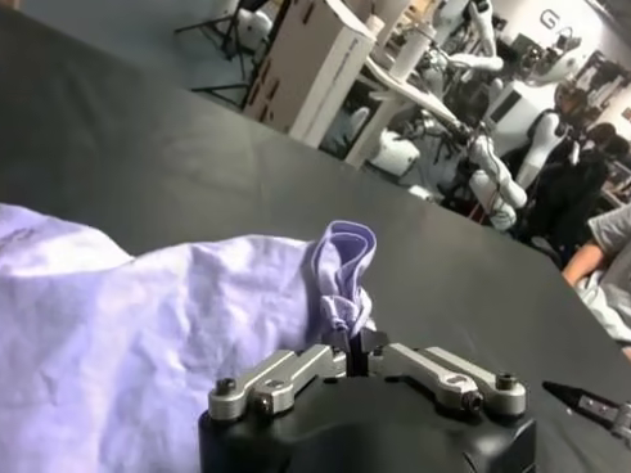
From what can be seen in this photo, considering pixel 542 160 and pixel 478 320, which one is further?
pixel 542 160

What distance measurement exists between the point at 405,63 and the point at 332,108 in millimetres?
288

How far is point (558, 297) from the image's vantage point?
70.5 cm

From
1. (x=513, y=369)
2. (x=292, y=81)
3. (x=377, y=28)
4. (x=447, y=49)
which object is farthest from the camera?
(x=447, y=49)

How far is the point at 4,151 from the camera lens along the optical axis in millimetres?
323

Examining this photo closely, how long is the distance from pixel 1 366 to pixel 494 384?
222 mm

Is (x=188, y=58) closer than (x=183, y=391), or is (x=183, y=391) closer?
(x=183, y=391)

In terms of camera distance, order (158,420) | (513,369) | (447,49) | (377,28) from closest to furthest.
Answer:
(158,420) → (513,369) → (377,28) → (447,49)

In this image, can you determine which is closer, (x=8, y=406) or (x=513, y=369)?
(x=8, y=406)

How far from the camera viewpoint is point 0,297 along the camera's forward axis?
221mm

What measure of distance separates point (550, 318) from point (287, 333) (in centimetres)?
52.3

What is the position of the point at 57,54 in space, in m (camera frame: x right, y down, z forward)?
(-0.270, -0.190, 0.453)

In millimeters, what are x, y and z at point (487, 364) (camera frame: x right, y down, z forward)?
(186, 138, 444)

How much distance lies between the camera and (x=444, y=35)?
2.65 meters

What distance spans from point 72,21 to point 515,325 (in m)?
2.78

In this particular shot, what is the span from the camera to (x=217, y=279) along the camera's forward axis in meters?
0.28

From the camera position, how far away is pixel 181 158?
0.43m

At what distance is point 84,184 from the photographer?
33.9 centimetres

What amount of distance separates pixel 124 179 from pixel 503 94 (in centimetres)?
208.4

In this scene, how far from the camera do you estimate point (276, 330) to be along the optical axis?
10.53 inches

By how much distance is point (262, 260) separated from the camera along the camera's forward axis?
29.1cm

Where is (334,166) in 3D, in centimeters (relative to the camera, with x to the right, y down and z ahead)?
(2.9, -10.2, 61.6)

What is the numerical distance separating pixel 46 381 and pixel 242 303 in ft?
0.36
